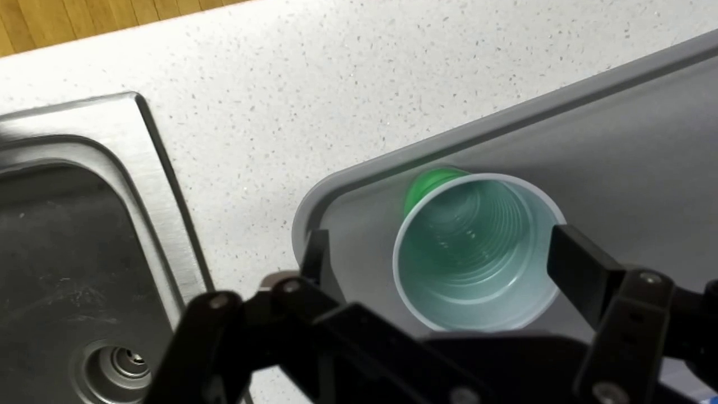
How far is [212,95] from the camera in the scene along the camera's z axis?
308 mm

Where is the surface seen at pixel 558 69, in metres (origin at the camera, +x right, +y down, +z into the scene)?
(0.145, -0.095, 0.303)

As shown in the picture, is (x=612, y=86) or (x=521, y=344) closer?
(x=521, y=344)

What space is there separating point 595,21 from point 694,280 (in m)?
0.233

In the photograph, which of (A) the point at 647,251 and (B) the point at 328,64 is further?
(A) the point at 647,251

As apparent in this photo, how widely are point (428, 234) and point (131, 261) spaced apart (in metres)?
0.365

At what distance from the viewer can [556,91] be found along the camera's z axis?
0.986 feet

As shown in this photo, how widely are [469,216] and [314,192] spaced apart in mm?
122

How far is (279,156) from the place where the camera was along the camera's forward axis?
12.60 inches

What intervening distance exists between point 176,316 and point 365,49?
0.275m

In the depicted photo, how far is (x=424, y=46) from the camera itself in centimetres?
29.9

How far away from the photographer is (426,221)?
32.7 cm

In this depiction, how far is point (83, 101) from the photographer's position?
30.8 centimetres

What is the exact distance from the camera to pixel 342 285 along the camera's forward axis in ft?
1.138

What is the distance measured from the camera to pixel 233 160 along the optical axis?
12.64 inches

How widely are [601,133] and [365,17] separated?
0.199m

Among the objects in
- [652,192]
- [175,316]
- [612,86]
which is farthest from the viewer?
[175,316]

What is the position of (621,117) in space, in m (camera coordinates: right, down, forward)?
(0.197, -0.061, 0.311)

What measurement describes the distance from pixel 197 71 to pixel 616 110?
12.45 inches

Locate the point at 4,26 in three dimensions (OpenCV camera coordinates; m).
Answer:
(-0.965, -0.460, 1.103)

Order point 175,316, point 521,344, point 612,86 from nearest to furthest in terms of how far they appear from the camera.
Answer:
point 521,344, point 612,86, point 175,316

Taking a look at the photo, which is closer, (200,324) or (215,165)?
(200,324)

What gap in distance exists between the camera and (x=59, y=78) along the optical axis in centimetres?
30.5
